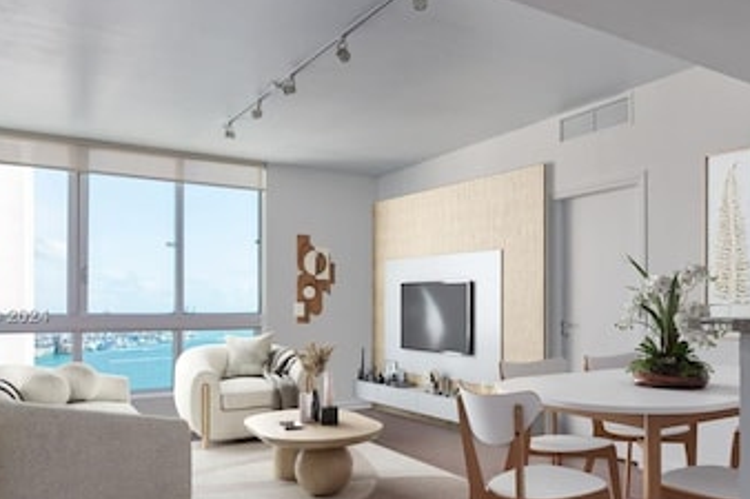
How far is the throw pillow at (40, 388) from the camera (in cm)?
433.6
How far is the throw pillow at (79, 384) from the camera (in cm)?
499.6
